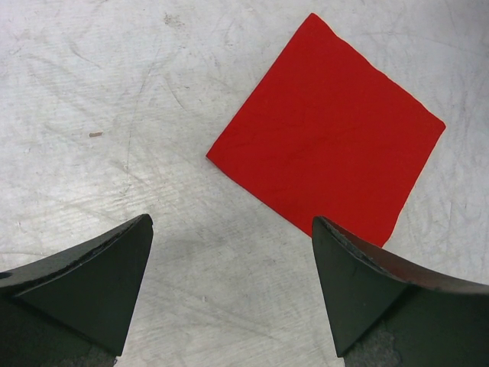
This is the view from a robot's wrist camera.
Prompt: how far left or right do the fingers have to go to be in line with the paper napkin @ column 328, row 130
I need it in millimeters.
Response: Right: 91mm

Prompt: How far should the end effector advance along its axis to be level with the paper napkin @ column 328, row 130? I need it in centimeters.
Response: About 16.1cm

